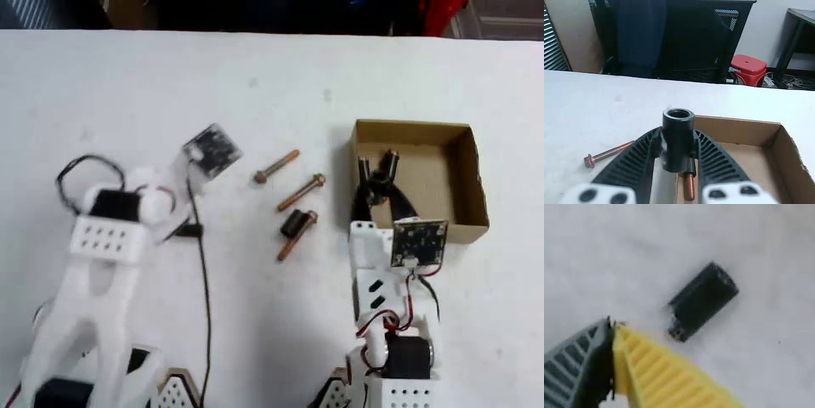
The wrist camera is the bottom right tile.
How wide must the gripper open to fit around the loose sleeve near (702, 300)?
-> 18 mm
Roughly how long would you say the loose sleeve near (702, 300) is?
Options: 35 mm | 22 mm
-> 35 mm
